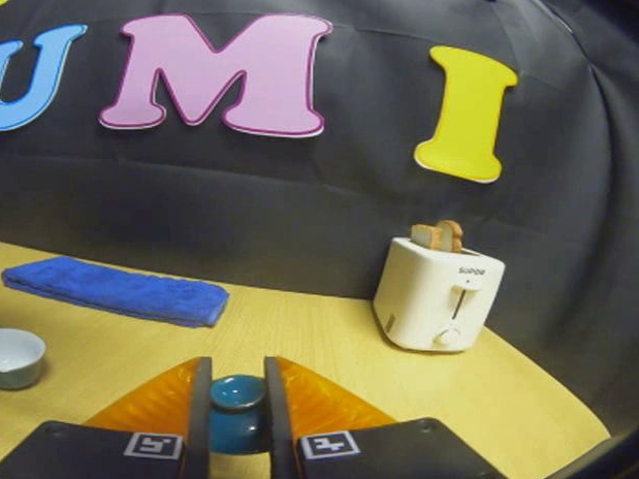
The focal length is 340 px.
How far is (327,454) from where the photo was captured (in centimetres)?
6.4

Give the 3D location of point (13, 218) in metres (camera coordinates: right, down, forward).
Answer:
(-0.631, -0.055, 0.468)

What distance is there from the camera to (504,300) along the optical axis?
55.6 cm

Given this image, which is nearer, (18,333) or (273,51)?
(18,333)

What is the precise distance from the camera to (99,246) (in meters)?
0.51

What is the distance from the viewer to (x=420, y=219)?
52.0 cm

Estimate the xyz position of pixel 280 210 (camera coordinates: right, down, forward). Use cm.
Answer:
(-6.1, -5.2, 51.2)

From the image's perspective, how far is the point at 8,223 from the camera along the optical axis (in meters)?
0.47

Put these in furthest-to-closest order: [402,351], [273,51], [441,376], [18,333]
[273,51] → [402,351] → [441,376] → [18,333]

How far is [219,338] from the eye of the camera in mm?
357

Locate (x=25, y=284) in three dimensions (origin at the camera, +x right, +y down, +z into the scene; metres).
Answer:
(-0.425, 0.078, 0.336)

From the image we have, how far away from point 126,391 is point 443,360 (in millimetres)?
353

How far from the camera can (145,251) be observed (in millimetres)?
517

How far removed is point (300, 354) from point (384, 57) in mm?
525

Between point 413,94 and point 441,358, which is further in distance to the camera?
point 413,94

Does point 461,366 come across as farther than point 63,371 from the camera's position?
Yes

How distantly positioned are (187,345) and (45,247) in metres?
0.46

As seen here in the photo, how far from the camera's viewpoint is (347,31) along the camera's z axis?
466mm

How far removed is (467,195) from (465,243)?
0.292 ft

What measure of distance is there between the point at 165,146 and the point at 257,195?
0.586ft

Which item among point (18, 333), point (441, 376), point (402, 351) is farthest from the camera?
point (402, 351)

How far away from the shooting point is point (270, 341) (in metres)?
0.37

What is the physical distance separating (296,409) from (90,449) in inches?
2.58
